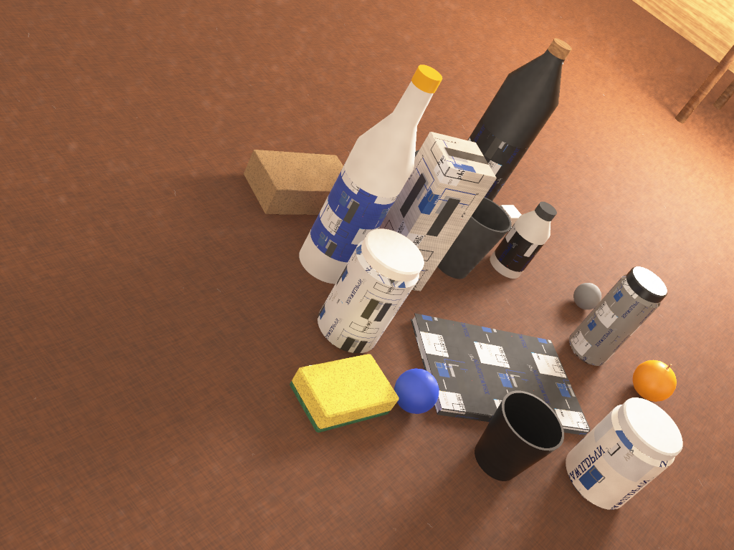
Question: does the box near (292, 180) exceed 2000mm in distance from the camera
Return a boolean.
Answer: false

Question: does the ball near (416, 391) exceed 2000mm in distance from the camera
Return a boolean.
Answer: false

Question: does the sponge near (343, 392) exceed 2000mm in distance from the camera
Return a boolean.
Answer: false

